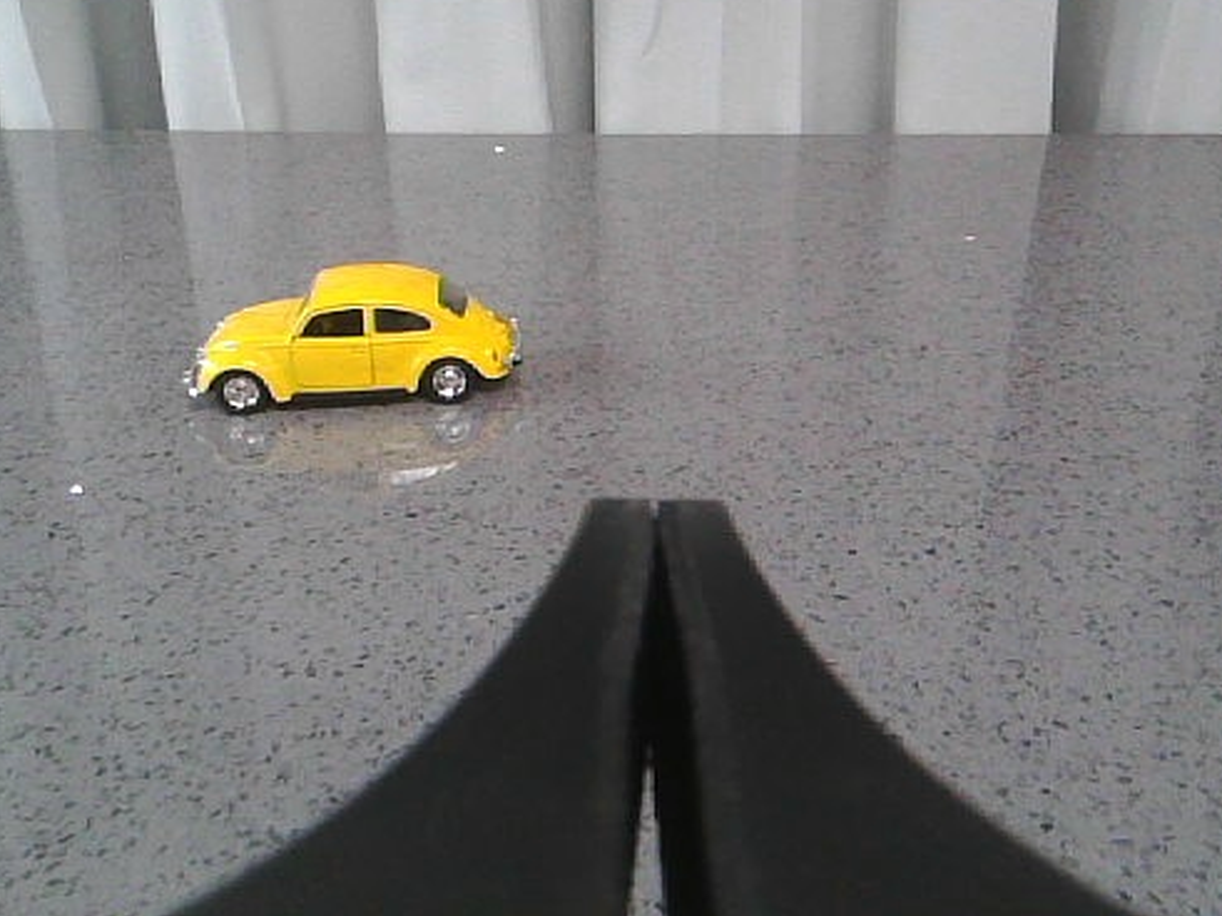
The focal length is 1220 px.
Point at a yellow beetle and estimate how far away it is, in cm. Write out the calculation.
Location: (377, 327)
Edges: (208, 342), (516, 328)
Apparent size = sqrt((516 - 208)**2 + (342 - 328)**2) = 308 px
Actual size ~ 10.4 cm
Depth = focal length * actual size / apparent size = 1220 * 10.4 / 308 = 41.2 cm
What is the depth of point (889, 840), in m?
0.06
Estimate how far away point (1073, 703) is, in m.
0.28
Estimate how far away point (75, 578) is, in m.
0.33
